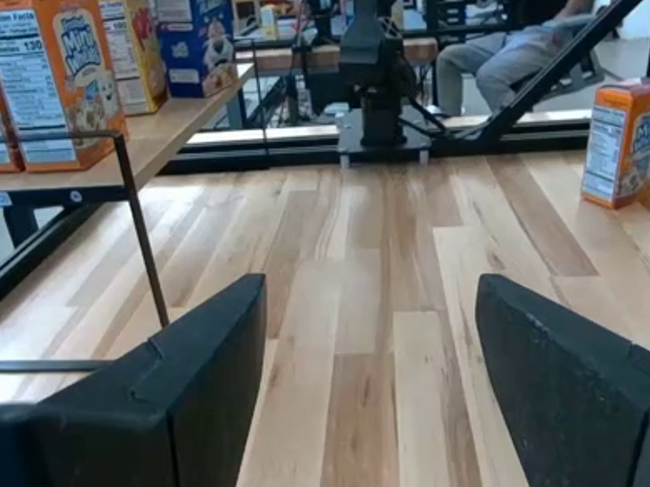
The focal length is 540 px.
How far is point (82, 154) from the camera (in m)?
0.36
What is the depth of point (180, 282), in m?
0.51
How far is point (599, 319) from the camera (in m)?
0.40
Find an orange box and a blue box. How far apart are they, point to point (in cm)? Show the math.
Orange box: at (632, 120), depth: about 51.6 cm
Blue box: at (195, 20), depth: about 51.0 cm
Offset across the image: about 42.8 cm
Depth offset = 51.6 - 51.0 = 0.6 cm
Straight-line distance = sqrt(offset across the image^2 + depth offset^2) = sqrt(42.8^2 + 0.6^2) = 42.8 cm
